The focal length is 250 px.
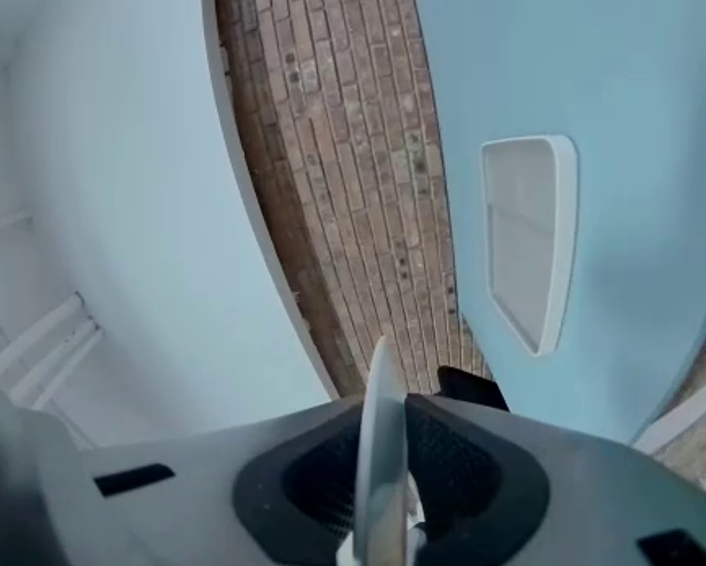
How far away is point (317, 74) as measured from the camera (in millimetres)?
714

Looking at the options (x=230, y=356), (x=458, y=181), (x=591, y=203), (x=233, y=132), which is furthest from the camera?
(x=230, y=356)

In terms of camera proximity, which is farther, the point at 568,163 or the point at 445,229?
the point at 445,229

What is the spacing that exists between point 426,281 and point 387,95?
0.733m

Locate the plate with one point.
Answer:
(380, 508)

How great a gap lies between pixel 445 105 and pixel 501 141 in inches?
16.48

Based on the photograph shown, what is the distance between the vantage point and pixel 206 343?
3.740 ft

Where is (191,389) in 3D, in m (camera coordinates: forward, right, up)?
(1.348, -1.000, -0.633)

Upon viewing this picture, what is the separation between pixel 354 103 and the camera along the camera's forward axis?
747 millimetres

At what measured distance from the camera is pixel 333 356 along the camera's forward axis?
127.2 centimetres

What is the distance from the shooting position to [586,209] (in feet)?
0.629

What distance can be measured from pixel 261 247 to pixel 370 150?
52.0 cm

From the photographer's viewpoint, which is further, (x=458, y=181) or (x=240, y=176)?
(x=240, y=176)

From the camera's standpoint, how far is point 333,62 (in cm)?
69.0

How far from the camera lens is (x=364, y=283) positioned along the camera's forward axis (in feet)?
3.461

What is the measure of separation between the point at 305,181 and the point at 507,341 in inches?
33.39

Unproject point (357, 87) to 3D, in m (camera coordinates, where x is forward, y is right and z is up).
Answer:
(0.720, -0.005, 0.670)

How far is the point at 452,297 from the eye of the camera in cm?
103.5
